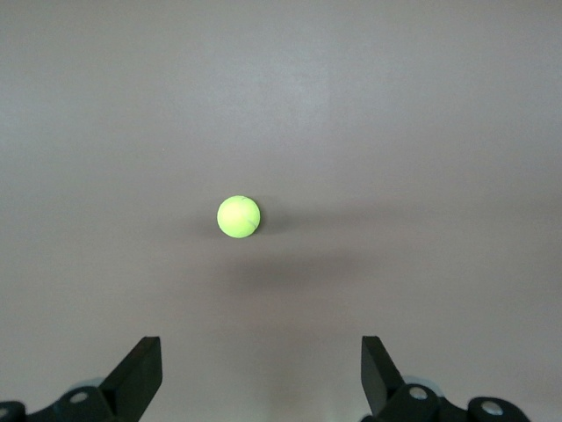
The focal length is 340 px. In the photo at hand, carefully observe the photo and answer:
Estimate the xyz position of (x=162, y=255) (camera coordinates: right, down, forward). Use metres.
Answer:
(-0.203, 0.068, 0.570)

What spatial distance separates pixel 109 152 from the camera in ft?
1.767

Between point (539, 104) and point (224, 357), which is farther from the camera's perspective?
point (224, 357)

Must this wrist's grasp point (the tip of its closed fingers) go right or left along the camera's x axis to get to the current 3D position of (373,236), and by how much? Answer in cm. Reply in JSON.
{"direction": "right", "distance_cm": 15.5}

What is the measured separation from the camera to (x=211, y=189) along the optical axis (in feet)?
1.788

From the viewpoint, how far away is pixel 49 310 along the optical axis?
60.0 cm

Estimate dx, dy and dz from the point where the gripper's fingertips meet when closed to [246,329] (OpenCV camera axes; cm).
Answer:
(-5.5, 13.7, 42.8)

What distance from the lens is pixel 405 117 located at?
0.511 m

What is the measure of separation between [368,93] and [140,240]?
1.416 ft

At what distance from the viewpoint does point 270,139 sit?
1.724ft

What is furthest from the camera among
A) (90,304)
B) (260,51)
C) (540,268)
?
(90,304)

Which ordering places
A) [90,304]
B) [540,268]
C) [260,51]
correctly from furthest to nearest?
[90,304] → [540,268] → [260,51]

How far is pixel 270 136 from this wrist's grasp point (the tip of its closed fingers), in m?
0.404

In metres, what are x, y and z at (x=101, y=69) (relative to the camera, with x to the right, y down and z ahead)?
(-0.277, -0.220, 0.512)

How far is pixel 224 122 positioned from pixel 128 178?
18.1 cm

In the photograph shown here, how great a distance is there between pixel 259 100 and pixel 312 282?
0.303 m

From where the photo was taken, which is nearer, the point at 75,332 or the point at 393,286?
the point at 393,286

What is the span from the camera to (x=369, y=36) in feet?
1.602

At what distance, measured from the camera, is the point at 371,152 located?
524 millimetres

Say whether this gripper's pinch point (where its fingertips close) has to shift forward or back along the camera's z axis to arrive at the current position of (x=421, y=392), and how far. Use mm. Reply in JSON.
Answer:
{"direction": "back", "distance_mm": 61}

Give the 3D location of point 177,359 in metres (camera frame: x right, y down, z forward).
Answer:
(-0.191, 0.260, 0.610)

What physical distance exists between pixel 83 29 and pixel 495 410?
632 millimetres

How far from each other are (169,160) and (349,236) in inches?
12.24

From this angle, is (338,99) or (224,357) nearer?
(338,99)

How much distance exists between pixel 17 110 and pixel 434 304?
74.2 cm

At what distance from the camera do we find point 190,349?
604 millimetres

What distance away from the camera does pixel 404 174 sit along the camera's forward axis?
529 millimetres
